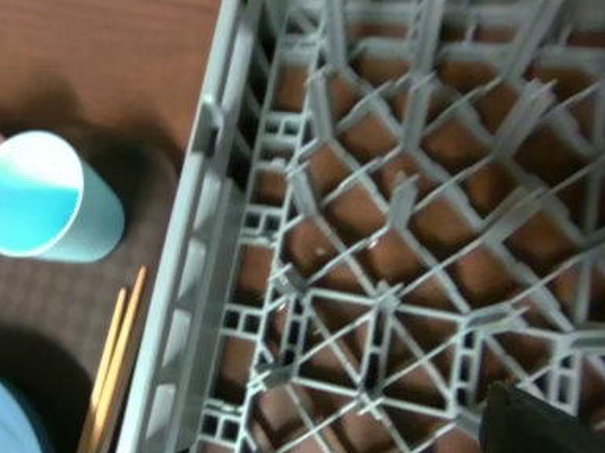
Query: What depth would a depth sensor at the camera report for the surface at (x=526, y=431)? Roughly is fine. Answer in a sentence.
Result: The depth is 86 mm.
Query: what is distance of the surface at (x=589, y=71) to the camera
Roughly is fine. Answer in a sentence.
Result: I'd say 343 mm.
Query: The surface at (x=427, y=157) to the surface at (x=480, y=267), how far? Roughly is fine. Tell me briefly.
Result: About 76 mm.
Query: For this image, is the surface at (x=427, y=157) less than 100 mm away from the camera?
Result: No.
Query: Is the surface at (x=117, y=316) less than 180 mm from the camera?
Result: No.
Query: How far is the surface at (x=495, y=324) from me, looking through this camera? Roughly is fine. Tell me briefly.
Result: Around 307 mm.
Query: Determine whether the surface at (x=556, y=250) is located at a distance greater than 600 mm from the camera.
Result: No.
